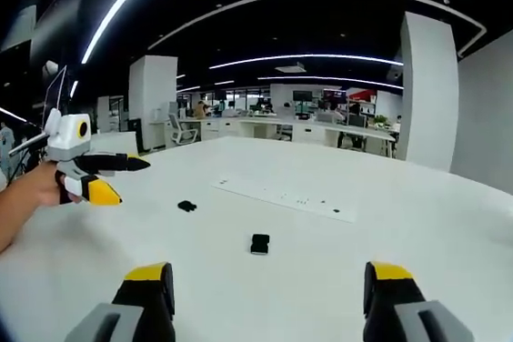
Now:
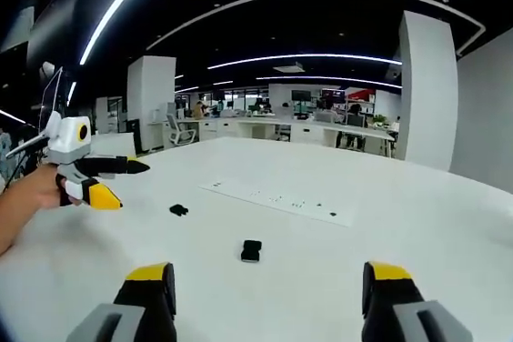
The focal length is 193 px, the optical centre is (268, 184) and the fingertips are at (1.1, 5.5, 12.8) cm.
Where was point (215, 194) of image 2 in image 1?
[221, 191]
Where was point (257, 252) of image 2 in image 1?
[265, 245]
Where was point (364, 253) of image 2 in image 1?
[366, 251]
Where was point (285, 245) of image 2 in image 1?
[290, 240]
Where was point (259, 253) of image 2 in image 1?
[268, 246]
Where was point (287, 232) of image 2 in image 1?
[293, 227]
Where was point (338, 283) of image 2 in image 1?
[342, 277]
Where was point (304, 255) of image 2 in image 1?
[309, 249]
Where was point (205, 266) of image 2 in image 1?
[213, 261]
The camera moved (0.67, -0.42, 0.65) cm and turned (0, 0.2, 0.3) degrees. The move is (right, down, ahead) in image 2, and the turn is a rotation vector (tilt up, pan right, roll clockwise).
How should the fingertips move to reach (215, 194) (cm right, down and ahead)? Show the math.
In image 1: (221, 191)
Lens distortion: small
Corrected for the turn = (221, 191) rotated by (0, -0.2, -0.3) degrees = (220, 191)
Disparity in x = 220 - 215 = 5 px, too small to triangulate
Depth ≈ 34.7 cm
Right of the camera ≈ -9.8 cm
Down from the camera ≈ 1.8 cm
Offset = (right, down, depth) - fingertips = (-9.8, 1.8, 34.7) - (1.1, 5.5, 12.8) = (-10.9, -3.7, 21.9) cm
Would the fingertips close on that exact spot? no
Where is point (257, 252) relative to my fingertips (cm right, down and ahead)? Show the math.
In image 1: (265, 245)
Lens distortion: small
Corrected for the turn = (265, 245) rotated by (0, -0.2, -0.3) degrees = (265, 245)
Disparity in x = 265 - 257 = 8 px, too small to triangulate
Depth ≈ 19.8 cm
Right of the camera ≈ -1.2 cm
Down from the camera ≈ 7.3 cm
Offset = (right, down, depth) - fingertips = (-1.2, 7.3, 19.8) - (1.1, 5.5, 12.8) = (-2.3, 1.8, 7.0) cm
Would the fingertips close on that exact spot? no
